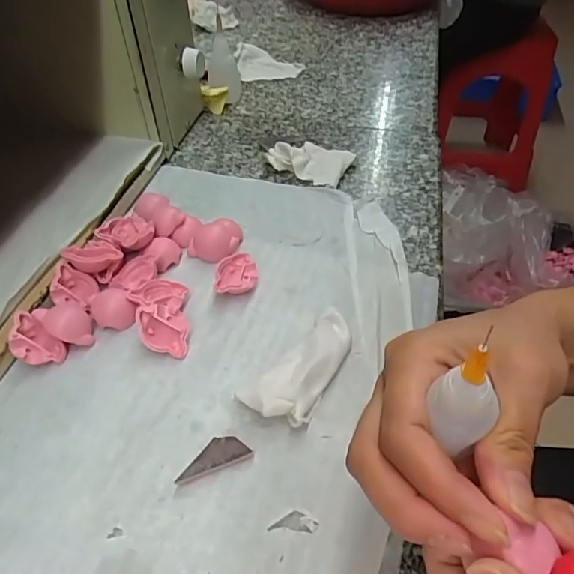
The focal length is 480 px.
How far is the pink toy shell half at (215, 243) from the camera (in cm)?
35.4
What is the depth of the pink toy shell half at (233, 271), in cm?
33.0
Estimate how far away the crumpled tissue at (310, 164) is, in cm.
42.8
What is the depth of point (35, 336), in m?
0.282
